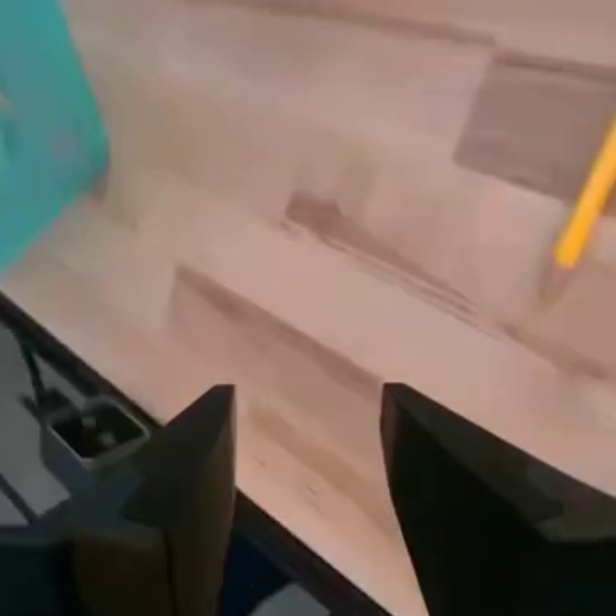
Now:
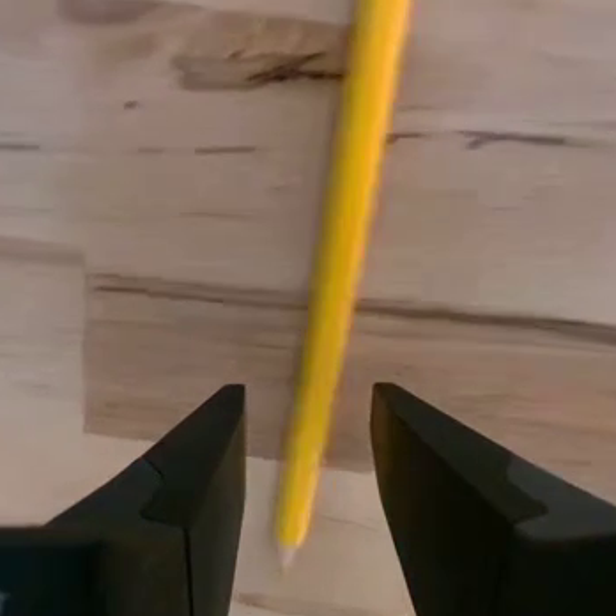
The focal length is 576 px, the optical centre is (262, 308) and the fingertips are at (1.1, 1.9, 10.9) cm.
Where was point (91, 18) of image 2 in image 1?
out of view
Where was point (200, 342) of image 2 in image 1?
[557, 105]
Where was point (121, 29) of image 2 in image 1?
out of view
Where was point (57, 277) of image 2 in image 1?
[473, 53]
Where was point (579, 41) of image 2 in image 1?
out of view
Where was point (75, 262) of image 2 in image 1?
[488, 43]
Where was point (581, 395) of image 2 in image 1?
out of view
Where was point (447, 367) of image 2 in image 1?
out of view
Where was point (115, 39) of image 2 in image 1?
out of view
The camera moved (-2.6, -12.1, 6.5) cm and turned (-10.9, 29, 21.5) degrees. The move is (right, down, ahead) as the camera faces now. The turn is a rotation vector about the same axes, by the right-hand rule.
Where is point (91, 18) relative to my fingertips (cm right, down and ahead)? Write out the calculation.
Match in image 1: out of view, so can't triangulate
Estimated depth ≈ 9.3 cm
Right of the camera = (x − centre x) × depth / focal length = (91 − 262) × 9.3 / 576 = -2.8 cm
Down from the camera = (y − centre y) × depth / focal length = (18 − 308) × 9.3 / 576 = -4.7 cm
Offset = (right, down, depth) − fingertips = (-2.8, -4.7, 9.3) − (1.1, 1.9, 10.9) = (-3.9, -6.6, -1.6) cm
Between the fingers? no
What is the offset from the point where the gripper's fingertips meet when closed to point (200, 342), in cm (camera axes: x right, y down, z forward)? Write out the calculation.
Match in image 1: (557, 105)
Lens distortion: small
Without the rotation = (557, 105) rotated by (10.9, -29, -21.5) degrees = (147, -48)
Disparity in y = -48 − 342 = -390 px
Pixels from centre = -48 − 308 = -356 px
Depth = (focal length × move down − pixels from centre × move ahead) / disparity = (576 × (-12.1) − (-356) × 6.5) / (-390) = (-6969.6 − (-2314)) / (-390) = -4655.6 / (-390) = 11.9 cm
Right of the camera = (x − centre x) × depth / focal length = (200 − 262) × 11.9 / 576 = -1.3 cm
Down from the camera = (y − centre y) × depth / focal length = (342 − 308) × 11.9 / 576 = 0.7 cm
Offset = (right, down, depth) − fingertips = (-1.3, 0.7, 11.9) − (1.1, 1.9, 10.9) = (-2.4, -1.2, 1.0) cm
Between the fingers? maybe
